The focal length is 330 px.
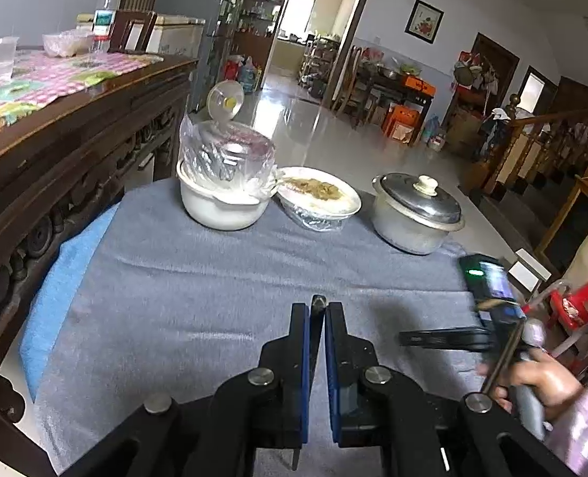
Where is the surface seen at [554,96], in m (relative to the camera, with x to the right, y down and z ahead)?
(4.756, -2.596, 4.156)

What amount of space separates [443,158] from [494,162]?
133.5 cm

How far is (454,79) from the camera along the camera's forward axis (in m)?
4.232

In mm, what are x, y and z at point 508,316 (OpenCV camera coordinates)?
(221, 83, 280)

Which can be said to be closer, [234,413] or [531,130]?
[234,413]

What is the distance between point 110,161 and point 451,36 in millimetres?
5169

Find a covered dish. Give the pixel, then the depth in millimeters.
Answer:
(320, 199), 712 millimeters

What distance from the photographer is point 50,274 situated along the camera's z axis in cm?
35.5

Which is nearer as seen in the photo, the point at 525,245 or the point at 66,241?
the point at 66,241

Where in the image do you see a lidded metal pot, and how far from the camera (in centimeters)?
[413, 220], 59.8 centimeters

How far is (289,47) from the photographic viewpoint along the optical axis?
448.8 cm

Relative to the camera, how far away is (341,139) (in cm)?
337.3

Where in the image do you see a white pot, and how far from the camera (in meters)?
(221, 204), 0.507 meters

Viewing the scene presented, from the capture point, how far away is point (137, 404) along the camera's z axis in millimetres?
280

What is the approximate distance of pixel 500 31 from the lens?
144.23 inches

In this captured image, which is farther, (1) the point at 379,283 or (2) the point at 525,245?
(2) the point at 525,245

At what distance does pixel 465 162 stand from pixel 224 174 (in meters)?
4.722

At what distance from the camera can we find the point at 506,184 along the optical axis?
115.73 inches

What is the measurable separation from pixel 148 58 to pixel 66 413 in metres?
0.807

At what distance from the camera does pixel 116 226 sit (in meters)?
0.476
